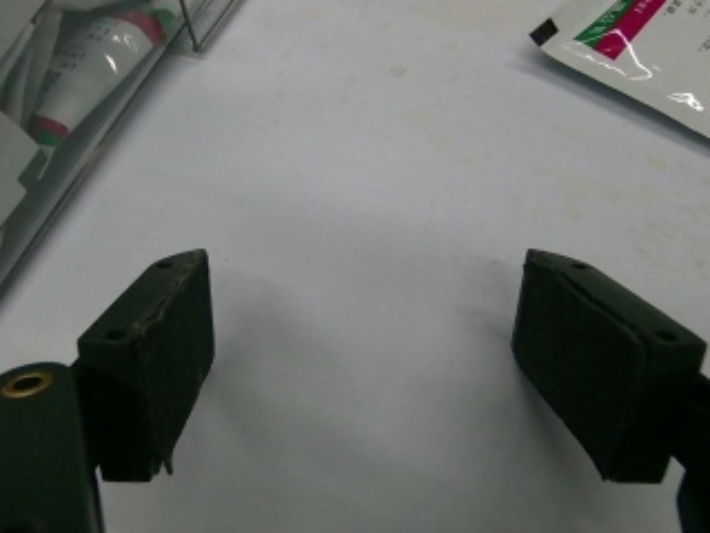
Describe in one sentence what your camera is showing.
Two black gripper fingers are held apart over a pale, lightly stained surface, with a container of packaged items at the upper left and a white packet with green and magenta stripes at the upper right.
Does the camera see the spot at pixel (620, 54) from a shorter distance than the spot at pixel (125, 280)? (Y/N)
N
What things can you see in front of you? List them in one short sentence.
I can see two black gripper fingers, a white surface, a striped packet, and a container holding packaged items.
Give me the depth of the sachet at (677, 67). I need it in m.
about 0.143 m
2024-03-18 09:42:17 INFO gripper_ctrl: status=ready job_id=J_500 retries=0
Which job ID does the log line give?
The job ID is J_500.
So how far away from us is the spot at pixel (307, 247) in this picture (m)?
about 0.122 m
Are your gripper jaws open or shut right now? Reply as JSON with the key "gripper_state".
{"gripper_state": "open"}
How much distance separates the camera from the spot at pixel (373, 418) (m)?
about 0.102 m
